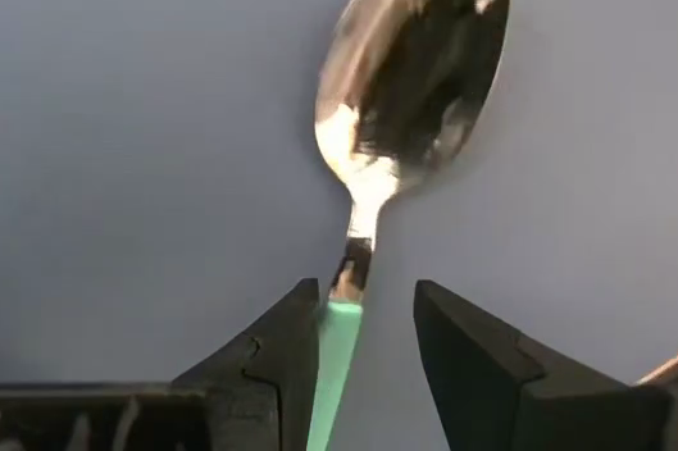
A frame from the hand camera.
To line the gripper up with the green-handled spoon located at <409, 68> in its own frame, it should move 0.8 cm right and 5.7 cm up.
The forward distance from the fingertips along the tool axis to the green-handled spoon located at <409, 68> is 0.7 cm.
